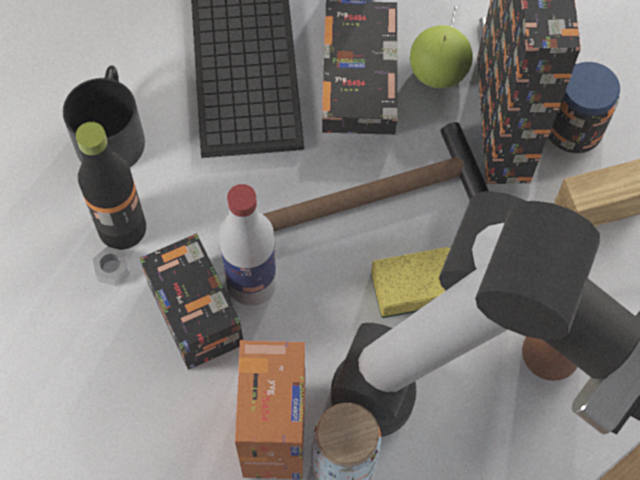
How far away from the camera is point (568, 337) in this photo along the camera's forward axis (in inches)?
39.53

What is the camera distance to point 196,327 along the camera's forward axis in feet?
4.291

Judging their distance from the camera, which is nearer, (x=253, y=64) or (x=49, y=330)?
(x=49, y=330)

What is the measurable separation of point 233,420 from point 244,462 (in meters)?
0.100

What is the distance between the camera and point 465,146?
1.464 metres

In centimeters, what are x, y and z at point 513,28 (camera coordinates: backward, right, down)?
(-127.2, 20.9, -22.8)

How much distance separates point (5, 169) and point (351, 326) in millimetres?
478

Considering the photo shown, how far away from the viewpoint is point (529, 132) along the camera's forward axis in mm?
1353

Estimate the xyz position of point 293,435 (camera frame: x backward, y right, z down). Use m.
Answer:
(-1.174, -0.026, 0.195)

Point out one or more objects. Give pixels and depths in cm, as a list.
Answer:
- bottle [109, 190]: 129.7 cm
- mug [108, 112]: 150.1 cm

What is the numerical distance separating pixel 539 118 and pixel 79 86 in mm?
550

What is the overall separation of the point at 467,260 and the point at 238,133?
0.565 m

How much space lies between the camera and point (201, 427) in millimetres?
1341

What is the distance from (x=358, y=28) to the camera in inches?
59.73

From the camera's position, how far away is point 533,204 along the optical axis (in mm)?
892

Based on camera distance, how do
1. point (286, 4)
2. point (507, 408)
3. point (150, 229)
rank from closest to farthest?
1. point (507, 408)
2. point (150, 229)
3. point (286, 4)

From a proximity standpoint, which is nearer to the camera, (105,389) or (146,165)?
(105,389)

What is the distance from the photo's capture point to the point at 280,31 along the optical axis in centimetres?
154.2
